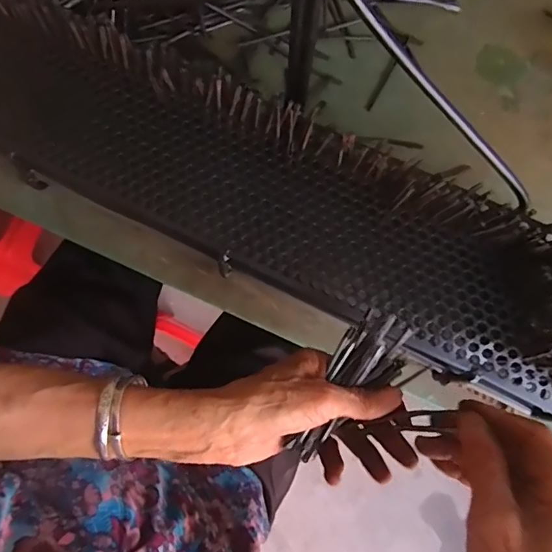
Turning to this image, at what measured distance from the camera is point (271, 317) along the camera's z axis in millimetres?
451

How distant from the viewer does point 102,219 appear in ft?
1.503

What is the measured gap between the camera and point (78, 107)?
409 millimetres

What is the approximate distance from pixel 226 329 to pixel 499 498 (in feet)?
1.238

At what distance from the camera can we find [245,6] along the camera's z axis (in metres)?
0.506

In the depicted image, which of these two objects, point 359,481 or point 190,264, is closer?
point 190,264

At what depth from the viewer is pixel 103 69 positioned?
0.404 m

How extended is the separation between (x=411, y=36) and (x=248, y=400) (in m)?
0.431

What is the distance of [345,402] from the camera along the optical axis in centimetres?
30.6

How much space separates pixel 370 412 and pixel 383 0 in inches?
17.62

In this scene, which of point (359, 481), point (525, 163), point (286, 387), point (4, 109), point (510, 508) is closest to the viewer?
point (510, 508)

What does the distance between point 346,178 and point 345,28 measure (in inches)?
8.47

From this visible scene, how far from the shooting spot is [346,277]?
380 millimetres

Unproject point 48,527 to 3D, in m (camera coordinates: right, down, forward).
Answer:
(-0.151, 0.166, 0.304)

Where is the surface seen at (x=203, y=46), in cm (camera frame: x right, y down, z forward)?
(-8.1, -25.3, 49.6)

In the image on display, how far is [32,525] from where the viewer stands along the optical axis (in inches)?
11.68

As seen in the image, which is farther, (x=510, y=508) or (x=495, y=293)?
(x=495, y=293)

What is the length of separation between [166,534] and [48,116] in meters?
0.375

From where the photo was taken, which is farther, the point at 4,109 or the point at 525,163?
the point at 525,163

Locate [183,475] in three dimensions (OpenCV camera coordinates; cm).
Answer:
(-9.0, 19.4, 45.2)

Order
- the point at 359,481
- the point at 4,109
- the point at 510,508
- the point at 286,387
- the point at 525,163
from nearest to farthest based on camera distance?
the point at 510,508
the point at 286,387
the point at 4,109
the point at 525,163
the point at 359,481

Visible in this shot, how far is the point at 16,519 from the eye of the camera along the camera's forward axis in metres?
0.297

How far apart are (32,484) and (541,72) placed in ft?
2.070
